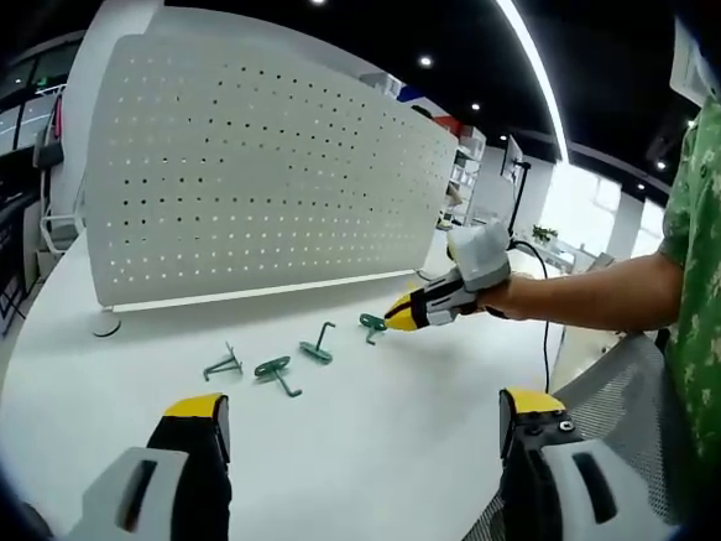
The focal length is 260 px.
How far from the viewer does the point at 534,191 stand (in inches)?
177.66

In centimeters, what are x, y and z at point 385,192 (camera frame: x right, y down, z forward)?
(4.8, -15.1, 48.9)

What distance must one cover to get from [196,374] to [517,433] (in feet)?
0.918

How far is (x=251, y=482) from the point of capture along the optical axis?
0.138 m

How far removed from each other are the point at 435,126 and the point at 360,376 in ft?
1.699

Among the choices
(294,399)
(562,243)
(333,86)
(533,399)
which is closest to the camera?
(533,399)

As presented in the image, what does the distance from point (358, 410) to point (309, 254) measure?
273mm

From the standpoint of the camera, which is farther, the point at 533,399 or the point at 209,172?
the point at 209,172

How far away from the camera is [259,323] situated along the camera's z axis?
1.094 feet

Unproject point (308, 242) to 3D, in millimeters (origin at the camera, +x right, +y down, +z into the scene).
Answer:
(-86, -47, 426)

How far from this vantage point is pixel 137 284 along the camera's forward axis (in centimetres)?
25.9

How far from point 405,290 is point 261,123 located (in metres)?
0.422

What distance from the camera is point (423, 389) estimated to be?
0.286m

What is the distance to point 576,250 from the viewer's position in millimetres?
3830

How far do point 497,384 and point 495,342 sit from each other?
12.6 centimetres

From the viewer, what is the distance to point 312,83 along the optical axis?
0.302 meters

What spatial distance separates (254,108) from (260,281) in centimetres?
26.1

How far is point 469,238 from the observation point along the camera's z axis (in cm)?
28.3

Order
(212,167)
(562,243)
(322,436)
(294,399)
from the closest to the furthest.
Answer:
1. (322,436)
2. (294,399)
3. (212,167)
4. (562,243)

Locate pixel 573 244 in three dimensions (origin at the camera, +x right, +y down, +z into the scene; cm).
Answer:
(428.3, -53.7, 395.7)

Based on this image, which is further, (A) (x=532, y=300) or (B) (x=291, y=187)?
(B) (x=291, y=187)

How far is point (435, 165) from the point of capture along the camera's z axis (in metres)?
0.552

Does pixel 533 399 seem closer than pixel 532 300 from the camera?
Yes
